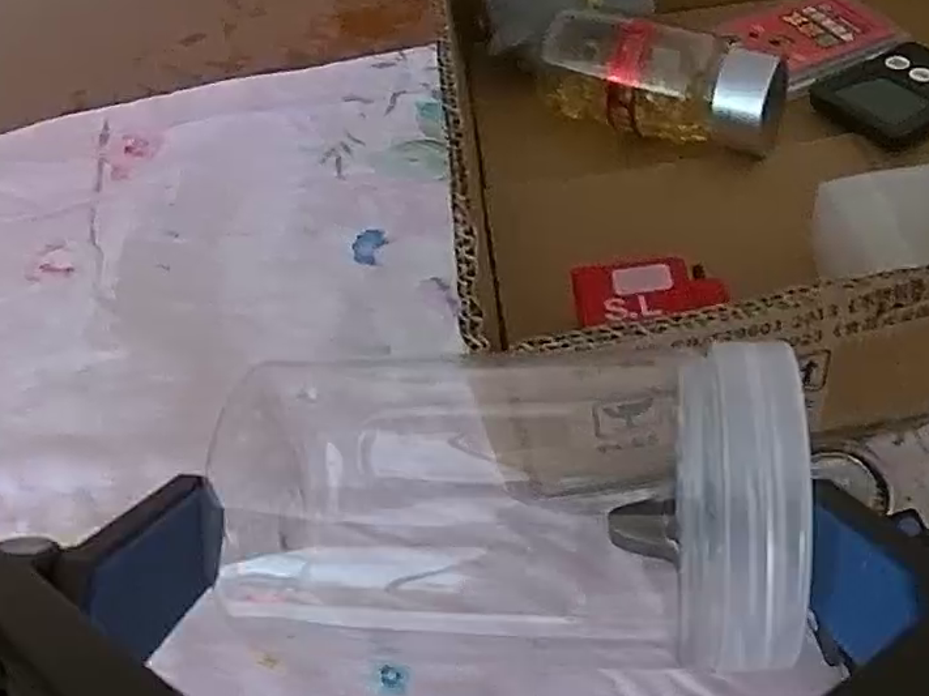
- Which way should the gripper drift, left or right, to bump into the spice bottle at 630,75?
- right
- If the image were rotated 180 degrees, which side of the black timer would the spice bottle at 630,75 be on, right or left?
- right
